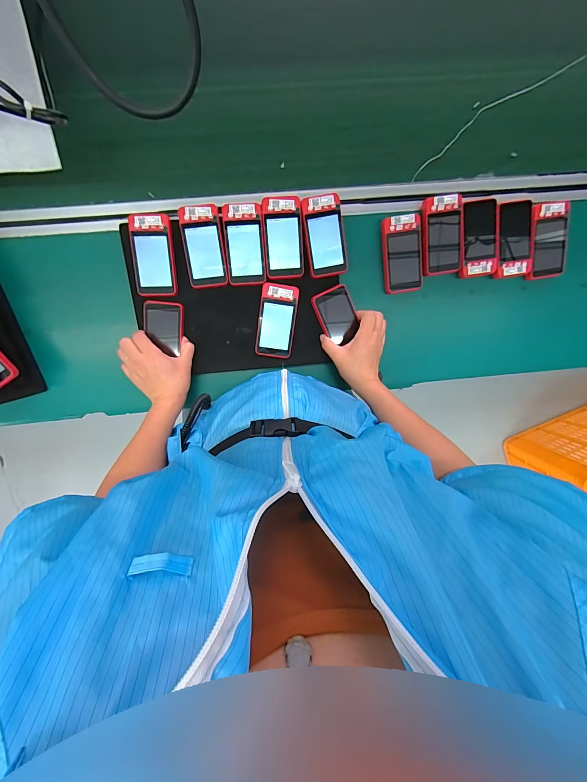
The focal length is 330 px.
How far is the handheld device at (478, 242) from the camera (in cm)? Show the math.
Endpoints: (481, 198), (477, 277)
Real size ≈ 13.6 cm
Size in pixels = √((481 − 477)² + (277 − 198)²) = 79 px
Depth = focal length × real size ÷ size in pixels = 330 × 13.6 ÷ 79 = 56.8 cm
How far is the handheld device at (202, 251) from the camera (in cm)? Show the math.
Endpoints: (196, 204), (208, 287)
Real size ≈ 13.4 cm
Size in pixels = √((208 − 196)² + (287 − 204)²) = 84 px
Depth = focal length × real size ÷ size in pixels = 330 × 13.4 ÷ 84 = 52.6 cm
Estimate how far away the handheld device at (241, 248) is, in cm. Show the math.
Endpoints: (239, 203), (247, 285)
Real size ≈ 13.3 cm
Size in pixels = √((247 − 239)² + (285 − 203)²) = 82 px
Depth = focal length × real size ÷ size in pixels = 330 × 13.3 ÷ 82 = 53.5 cm
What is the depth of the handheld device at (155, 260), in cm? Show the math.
Endpoints: (147, 214), (157, 297)
Real size ≈ 13.4 cm
Size in pixels = √((157 − 147)² + (297 − 214)²) = 84 px
Depth = focal length × real size ÷ size in pixels = 330 × 13.4 ÷ 84 = 52.6 cm
